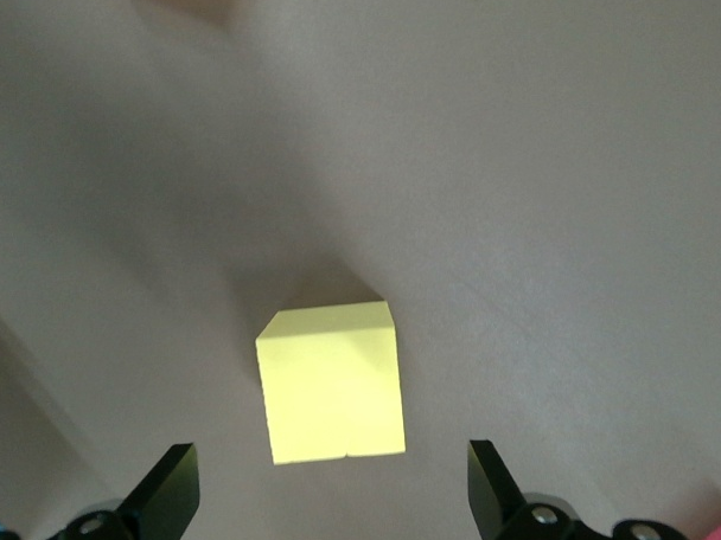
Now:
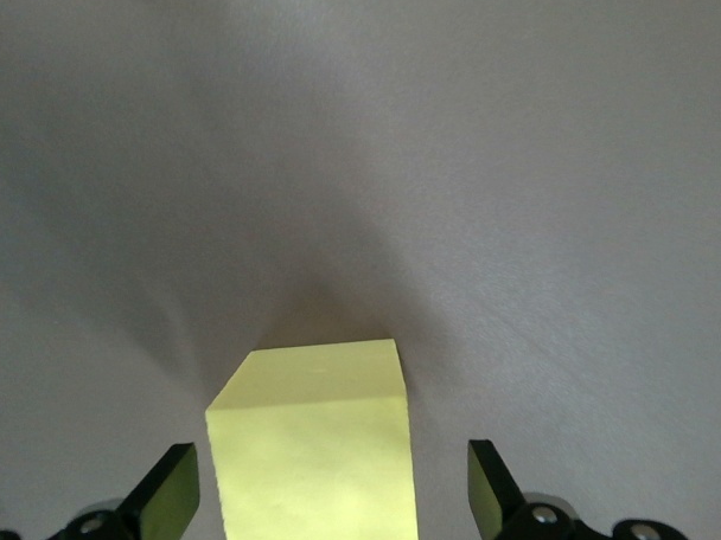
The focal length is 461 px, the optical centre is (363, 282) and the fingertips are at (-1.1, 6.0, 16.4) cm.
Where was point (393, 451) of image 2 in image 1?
[385, 367]
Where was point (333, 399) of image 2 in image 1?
[343, 331]
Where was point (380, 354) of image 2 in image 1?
[376, 310]
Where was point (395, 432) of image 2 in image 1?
[386, 354]
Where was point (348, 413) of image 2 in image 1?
[354, 340]
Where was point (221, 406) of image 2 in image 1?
[266, 336]
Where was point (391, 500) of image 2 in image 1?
[385, 404]
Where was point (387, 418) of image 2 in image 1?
[380, 343]
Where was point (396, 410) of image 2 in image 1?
[387, 336]
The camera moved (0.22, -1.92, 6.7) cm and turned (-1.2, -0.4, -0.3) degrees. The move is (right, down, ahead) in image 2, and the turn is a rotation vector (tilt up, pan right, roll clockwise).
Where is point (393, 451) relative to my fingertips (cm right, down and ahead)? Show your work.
Same point in image 1: (385, 367)
Lens distortion: small
With the camera's turn undone = (385, 367) rotated by (1.2, 0.4, 0.3) degrees = (388, 357)
Shift in y = 357 − 451 = -94 px
Pixels from centre = 357 − 282 = 75 px
Depth = (focal length × move down − pixels from centre × move ahead) / shift = (461 × (-1.92) − 75 × 6.7) / (-94) = (-885.12 − 502.5) / (-94) = -1387.62 / (-94) = 14.8 cm
Right of the camera = (x − centre x) × depth / focal length = (393 − 363) × 14.8 / 461 = 1.0 cm
Down from the camera = (y − centre y) × depth / focal length = (451 − 282) × 14.8 / 461 = 5.4 cm
Offset = (right, down, depth) − fingertips = (1.0, 5.4, 14.8) − (-1.1, 6.0, 16.4) = (2.1, -0.6, -1.6) cm
Would the fingertips close on that exact spot? maybe
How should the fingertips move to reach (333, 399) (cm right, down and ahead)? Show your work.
Same point in image 1: (343, 331)
Lens distortion: small
With the camera's turn undone = (343, 331) rotated by (1.2, 0.4, 0.3) degrees = (346, 321)
Shift in y = 321 − 399 = -78 px
Pixels from centre = 321 − 282 = 39 px
Depth = (focal length × move down − pixels from centre × move ahead) / shift = (461 × (-1.92) − 39 × 6.7) / (-78) = (-885.12 − 261.3) / (-78) = -1146.42 / (-78) = 14.7 cm
Right of the camera = (x − centre x) × depth / focal length = (333 − 363) × 14.7 / 461 = -1.0 cm
Down from the camera = (y − centre y) × depth / focal length = (399 − 282) × 14.7 / 461 = 3.7 cm
Offset = (right, down, depth) − fingertips = (-1.0, 3.7, 14.7) − (-1.1, 6.0, 16.4) = (0.1, -2.3, -1.7) cm
Would the fingertips close on that exact spot? no
